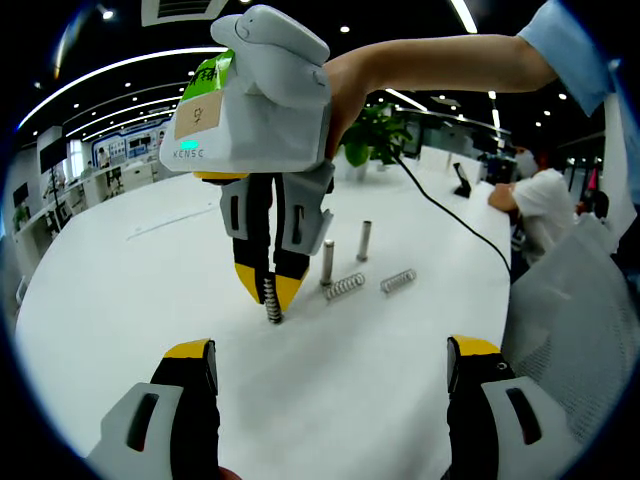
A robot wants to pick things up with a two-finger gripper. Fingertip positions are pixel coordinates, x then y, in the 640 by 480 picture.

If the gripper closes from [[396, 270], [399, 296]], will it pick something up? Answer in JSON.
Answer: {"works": false, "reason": "slips"}

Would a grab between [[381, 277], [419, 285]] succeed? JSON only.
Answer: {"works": false, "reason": "slips"}

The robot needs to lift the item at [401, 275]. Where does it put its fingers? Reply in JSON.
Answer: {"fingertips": [[389, 275], [407, 290]]}

